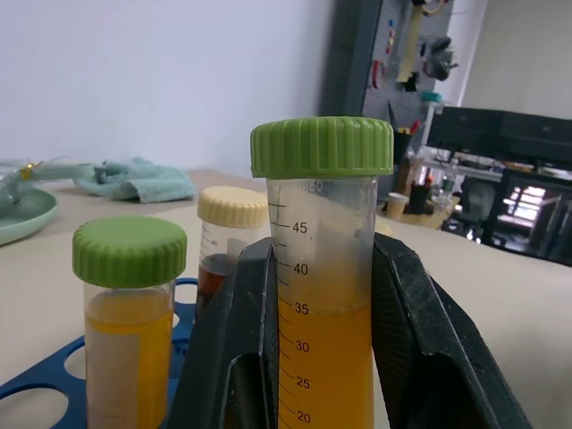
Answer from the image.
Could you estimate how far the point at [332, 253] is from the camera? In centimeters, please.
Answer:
7.9 centimeters.
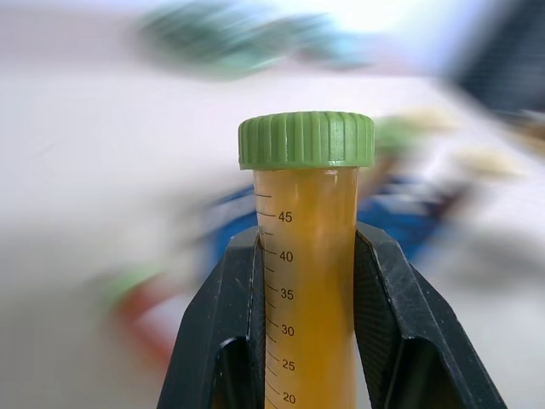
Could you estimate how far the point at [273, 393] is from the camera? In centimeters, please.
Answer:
9.1 centimeters.
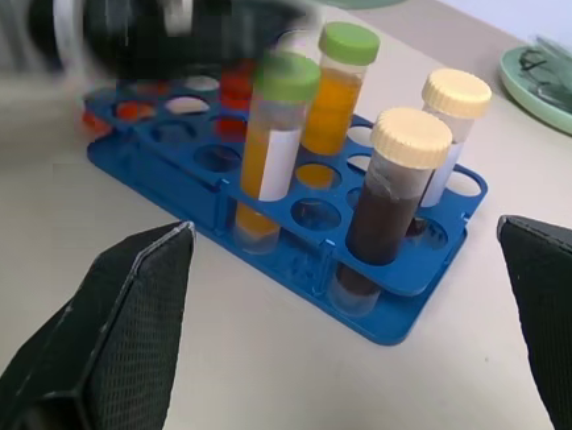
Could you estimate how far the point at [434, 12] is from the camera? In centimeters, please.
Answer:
74.2 centimeters.
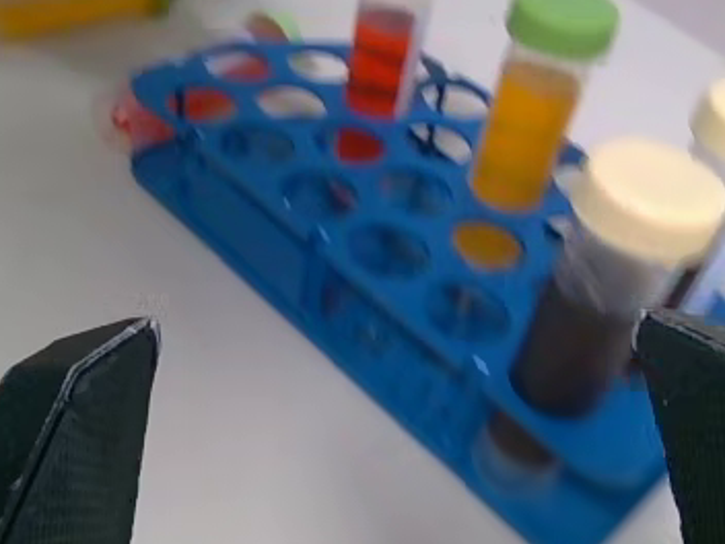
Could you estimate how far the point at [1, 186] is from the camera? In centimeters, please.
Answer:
33.1 centimeters.
